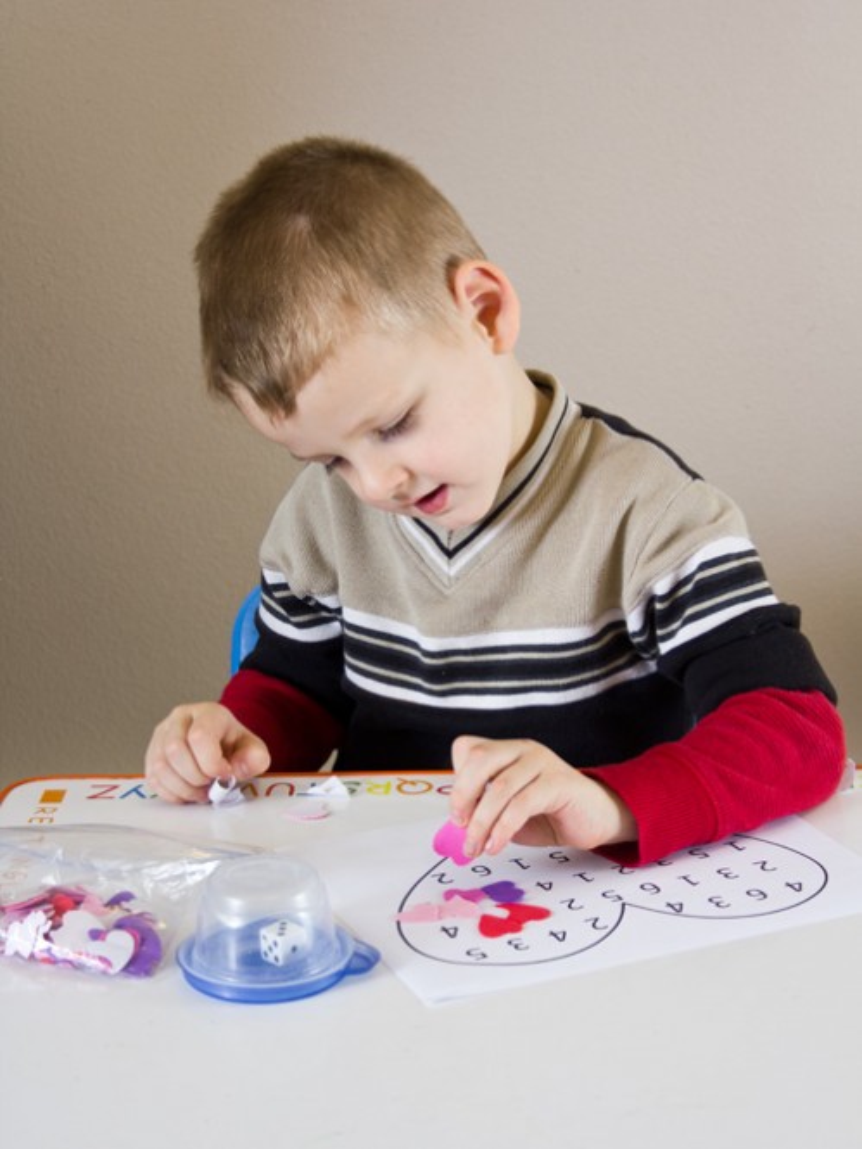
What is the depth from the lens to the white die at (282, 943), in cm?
60.2
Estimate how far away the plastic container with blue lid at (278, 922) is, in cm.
61.2
